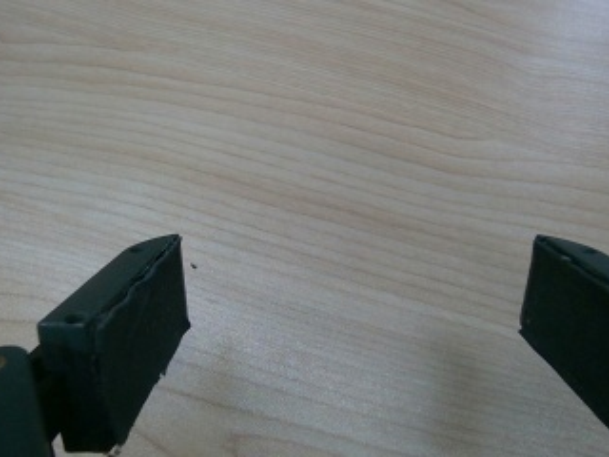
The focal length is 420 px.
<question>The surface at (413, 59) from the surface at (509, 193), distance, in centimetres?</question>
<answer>7.8</answer>
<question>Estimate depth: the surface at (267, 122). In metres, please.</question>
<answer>0.162</answer>
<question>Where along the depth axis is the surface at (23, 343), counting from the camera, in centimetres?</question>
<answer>11.7</answer>
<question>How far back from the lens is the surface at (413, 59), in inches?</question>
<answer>7.2</answer>
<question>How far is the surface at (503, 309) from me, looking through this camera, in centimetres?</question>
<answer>12.0</answer>
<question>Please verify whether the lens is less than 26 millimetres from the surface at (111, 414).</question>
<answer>No</answer>
